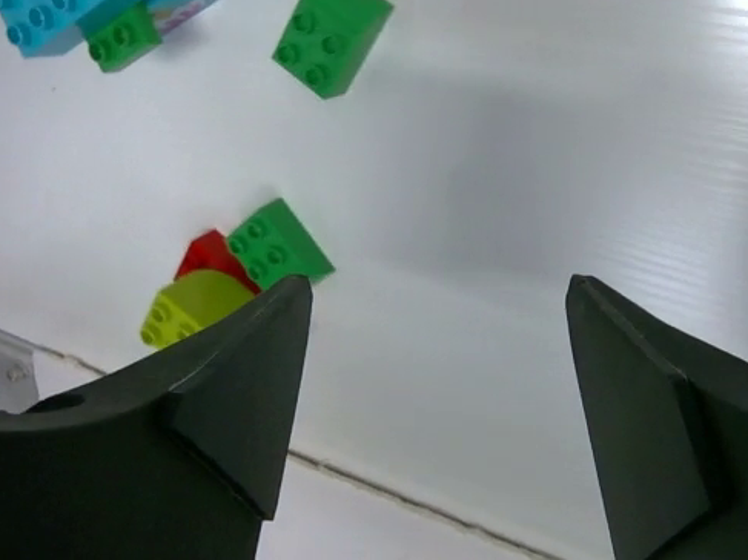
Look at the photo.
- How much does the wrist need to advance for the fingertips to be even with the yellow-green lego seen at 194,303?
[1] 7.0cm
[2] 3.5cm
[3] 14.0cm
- 1
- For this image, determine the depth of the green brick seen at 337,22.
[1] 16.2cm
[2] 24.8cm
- 2
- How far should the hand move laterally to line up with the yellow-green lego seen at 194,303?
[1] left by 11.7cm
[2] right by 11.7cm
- 1
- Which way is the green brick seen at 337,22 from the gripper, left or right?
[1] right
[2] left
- 2
